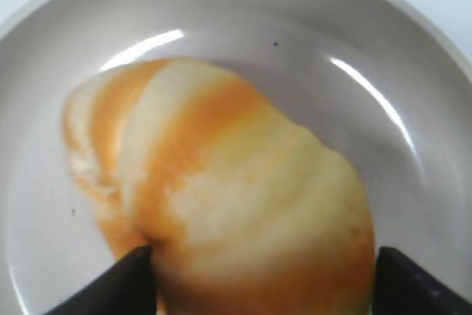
The TCP, moving up or down in the tool frame to center on the croissant at x=292, y=246, needs to go 2 centimeters up.
